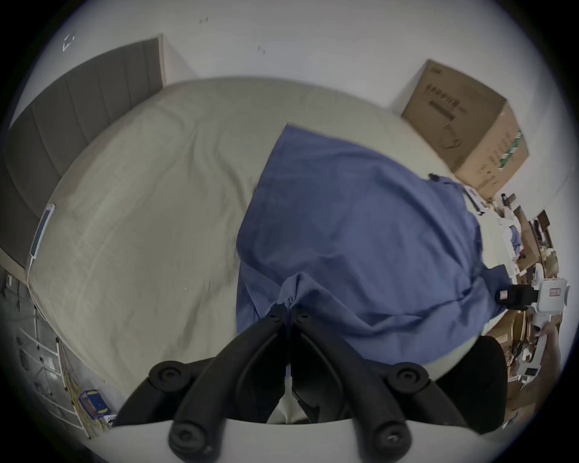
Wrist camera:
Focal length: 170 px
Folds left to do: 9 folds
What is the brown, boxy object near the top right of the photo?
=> It is a cardboard box.
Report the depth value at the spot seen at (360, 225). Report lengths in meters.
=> Around 0.221 m
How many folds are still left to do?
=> There are 9 folds left to do.
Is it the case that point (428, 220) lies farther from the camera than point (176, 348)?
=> Yep
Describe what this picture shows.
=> A wrist-mounted or hand-held camera looks down past black gripper fingers at a blue cloth spread on a pale bed, with a second gripper at the right and clutter around the edges.
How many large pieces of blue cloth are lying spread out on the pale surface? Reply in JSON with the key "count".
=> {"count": 1}
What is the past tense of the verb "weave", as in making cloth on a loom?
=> The past tense of "weave" in that sense is "wove".
